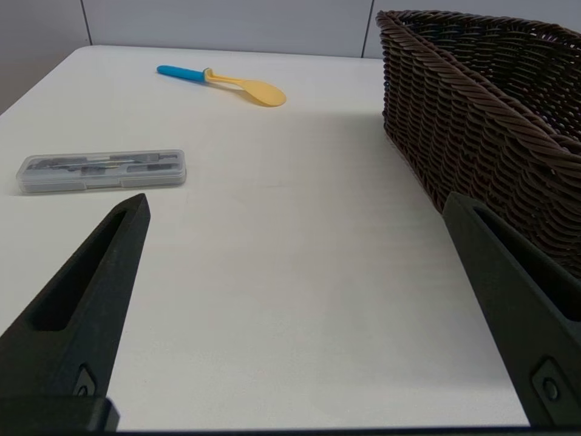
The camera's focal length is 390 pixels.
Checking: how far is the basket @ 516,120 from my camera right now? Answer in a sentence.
I'd estimate 201 mm.
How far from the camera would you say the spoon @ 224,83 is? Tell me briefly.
Looks like 485 mm.
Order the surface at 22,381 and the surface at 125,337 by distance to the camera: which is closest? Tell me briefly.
The surface at 22,381.
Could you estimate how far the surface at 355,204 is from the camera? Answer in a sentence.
I'd say 319 mm.
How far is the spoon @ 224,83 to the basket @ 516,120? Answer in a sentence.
I get 364 mm.
